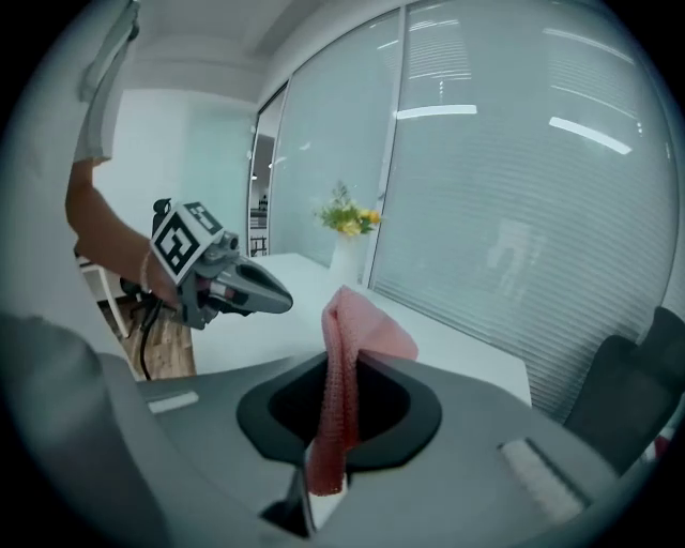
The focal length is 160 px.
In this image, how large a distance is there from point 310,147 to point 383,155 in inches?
21.81

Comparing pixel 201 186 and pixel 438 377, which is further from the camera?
pixel 201 186

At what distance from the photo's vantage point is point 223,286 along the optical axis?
16.1 cm

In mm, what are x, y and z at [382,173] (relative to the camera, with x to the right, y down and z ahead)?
(148, -366, 554)

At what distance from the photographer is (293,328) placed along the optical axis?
15.78 inches

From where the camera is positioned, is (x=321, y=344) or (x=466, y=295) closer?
(x=321, y=344)

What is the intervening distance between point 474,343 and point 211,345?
28.15 inches

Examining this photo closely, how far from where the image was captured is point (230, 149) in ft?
4.940

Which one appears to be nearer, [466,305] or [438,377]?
[438,377]

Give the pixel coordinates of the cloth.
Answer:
(345, 370)

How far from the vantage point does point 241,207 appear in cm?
188.3

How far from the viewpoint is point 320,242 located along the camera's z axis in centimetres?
90.3

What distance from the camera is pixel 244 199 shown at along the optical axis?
187.7cm

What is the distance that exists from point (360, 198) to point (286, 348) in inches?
24.30

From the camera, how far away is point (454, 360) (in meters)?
0.337

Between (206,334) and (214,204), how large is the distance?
2105mm

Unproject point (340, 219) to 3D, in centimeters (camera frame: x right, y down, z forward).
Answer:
(-0.7, -13.3, 41.8)

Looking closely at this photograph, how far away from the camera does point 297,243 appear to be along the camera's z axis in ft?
3.533
